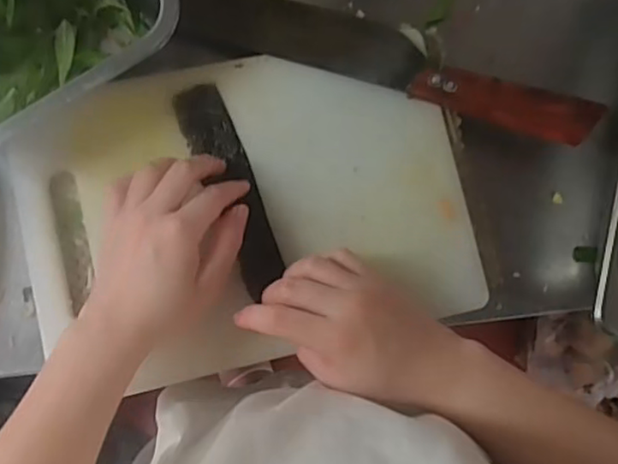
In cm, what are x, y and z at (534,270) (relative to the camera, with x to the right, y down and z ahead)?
(17.4, 2.9, 48.5)

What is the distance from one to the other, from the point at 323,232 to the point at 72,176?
7.15 inches

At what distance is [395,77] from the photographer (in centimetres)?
45.3

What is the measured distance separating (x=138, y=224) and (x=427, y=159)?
0.694ft

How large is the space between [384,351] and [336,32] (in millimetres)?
242

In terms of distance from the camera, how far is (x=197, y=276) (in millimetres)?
383

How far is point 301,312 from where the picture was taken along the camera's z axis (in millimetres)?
375

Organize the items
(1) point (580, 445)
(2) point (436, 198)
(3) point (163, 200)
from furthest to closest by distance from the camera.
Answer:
(2) point (436, 198), (3) point (163, 200), (1) point (580, 445)

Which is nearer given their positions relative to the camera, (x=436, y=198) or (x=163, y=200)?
(x=163, y=200)

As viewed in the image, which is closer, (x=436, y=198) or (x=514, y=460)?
(x=514, y=460)

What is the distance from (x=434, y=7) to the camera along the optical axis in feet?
1.612

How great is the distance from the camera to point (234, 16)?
47.1 centimetres

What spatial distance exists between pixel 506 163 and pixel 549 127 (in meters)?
0.047

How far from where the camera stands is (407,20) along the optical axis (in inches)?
19.21

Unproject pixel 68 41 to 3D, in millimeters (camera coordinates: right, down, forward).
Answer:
(-163, -130, 422)

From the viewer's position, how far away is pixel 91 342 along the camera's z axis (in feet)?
1.189

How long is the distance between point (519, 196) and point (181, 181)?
260 mm

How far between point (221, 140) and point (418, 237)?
0.520 ft

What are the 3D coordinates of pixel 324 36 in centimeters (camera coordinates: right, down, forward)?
(1.2, -14.8, 47.0)

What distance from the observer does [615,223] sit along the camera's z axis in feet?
1.394

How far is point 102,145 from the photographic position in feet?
1.457

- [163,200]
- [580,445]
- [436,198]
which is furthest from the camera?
[436,198]
